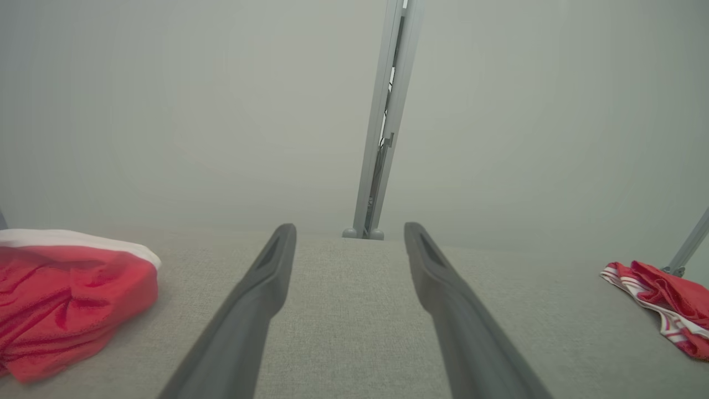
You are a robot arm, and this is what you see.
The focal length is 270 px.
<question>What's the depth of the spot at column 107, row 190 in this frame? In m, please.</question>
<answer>The depth is 0.654 metres.</answer>
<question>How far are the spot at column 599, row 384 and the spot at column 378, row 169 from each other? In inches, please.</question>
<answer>It's about 21.3 inches.</answer>
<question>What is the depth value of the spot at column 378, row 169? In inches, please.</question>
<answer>Estimated at 27.5 inches.</answer>
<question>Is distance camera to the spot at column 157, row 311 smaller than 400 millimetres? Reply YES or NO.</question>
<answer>YES</answer>
